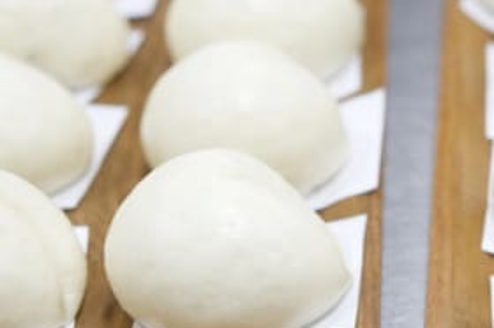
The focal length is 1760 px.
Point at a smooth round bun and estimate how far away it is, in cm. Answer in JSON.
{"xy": [221, 254], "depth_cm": 59.0}
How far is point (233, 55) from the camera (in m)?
0.681
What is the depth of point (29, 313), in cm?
59.7
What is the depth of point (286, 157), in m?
0.668
